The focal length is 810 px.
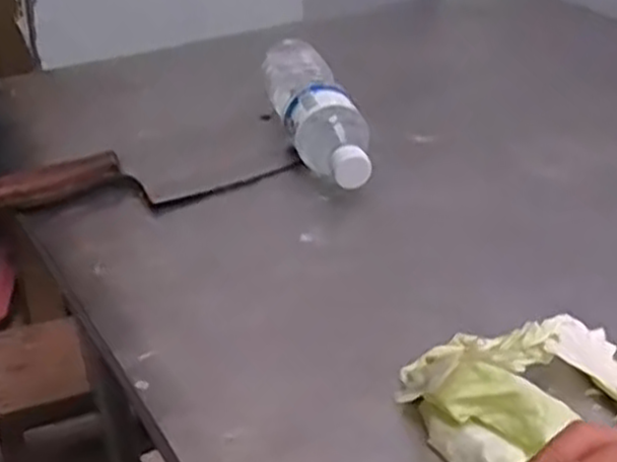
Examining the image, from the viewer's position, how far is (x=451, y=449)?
17.58 inches

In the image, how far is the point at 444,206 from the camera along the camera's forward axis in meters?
0.687

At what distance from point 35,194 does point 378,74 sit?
406 millimetres

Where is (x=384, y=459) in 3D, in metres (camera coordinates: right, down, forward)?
(0.042, 0.128, 0.452)

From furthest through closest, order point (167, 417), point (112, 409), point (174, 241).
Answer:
point (112, 409) → point (174, 241) → point (167, 417)

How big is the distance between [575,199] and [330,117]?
0.223m

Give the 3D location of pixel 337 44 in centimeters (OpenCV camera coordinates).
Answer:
(3.4, -22.0, 95.2)

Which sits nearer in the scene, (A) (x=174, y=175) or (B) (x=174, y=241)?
(B) (x=174, y=241)

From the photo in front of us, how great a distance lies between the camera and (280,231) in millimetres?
652

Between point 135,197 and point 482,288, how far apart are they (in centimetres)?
29.9

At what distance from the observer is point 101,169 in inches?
27.56

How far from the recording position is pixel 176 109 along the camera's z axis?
32.72 inches

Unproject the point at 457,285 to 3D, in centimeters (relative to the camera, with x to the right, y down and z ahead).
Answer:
(11.1, 4.0, 60.3)

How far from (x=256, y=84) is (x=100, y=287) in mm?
324

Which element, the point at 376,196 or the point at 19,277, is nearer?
the point at 376,196

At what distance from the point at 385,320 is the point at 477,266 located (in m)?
0.101

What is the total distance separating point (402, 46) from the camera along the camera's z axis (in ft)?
3.301

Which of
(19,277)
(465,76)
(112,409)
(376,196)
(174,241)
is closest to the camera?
(174,241)

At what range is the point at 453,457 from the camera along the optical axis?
44.5cm

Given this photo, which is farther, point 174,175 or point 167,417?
point 174,175

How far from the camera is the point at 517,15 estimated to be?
108.1cm

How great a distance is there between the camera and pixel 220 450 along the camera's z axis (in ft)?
1.496

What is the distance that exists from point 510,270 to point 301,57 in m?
0.351
